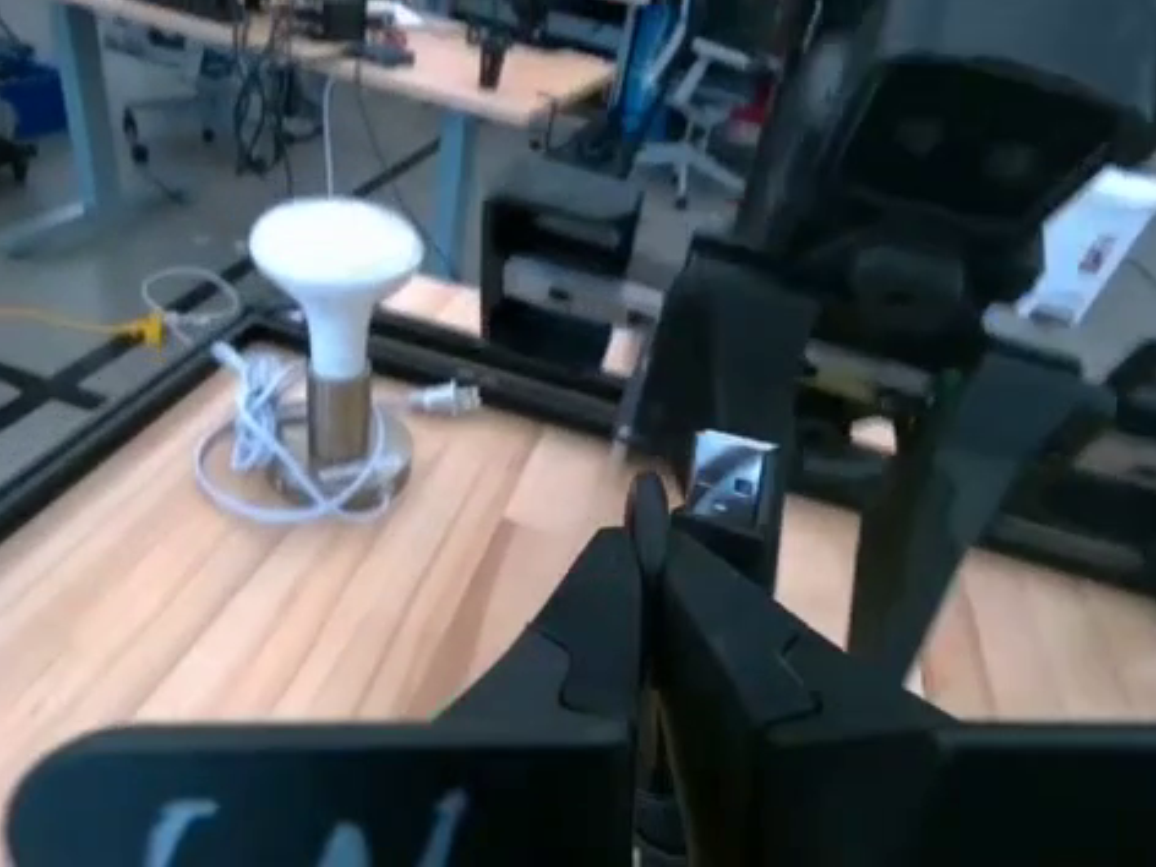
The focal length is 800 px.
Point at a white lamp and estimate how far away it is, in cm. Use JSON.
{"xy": [336, 253], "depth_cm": 43.1}
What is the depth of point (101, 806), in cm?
3.6
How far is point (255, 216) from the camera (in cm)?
279.6
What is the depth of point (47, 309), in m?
2.103
